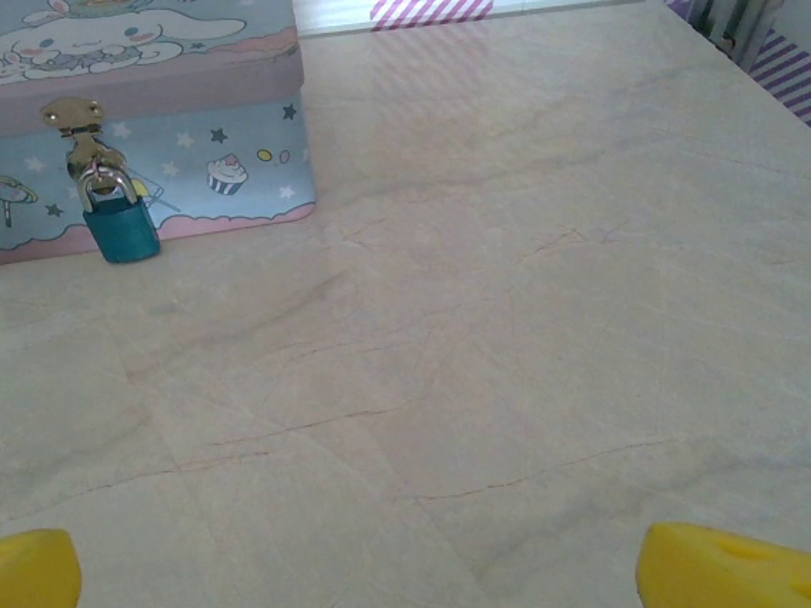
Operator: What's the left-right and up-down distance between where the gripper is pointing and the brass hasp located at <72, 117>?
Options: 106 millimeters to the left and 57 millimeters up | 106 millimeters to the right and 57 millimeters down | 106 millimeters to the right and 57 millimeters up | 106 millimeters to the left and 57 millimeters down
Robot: 106 millimeters to the left and 57 millimeters up
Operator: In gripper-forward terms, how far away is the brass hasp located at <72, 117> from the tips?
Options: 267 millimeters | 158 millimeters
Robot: 158 millimeters
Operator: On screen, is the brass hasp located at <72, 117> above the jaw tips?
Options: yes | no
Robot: yes
